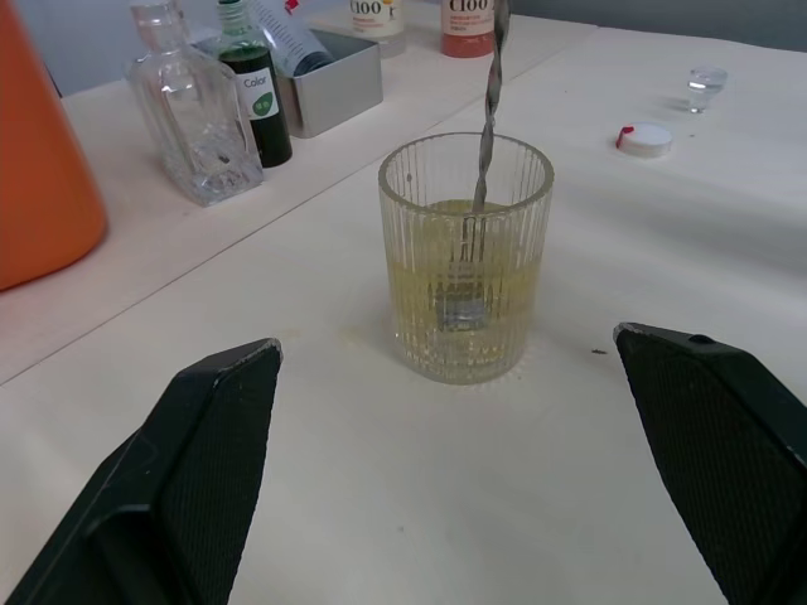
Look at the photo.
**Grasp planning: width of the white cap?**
1.5 inches

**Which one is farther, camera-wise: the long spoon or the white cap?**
the white cap

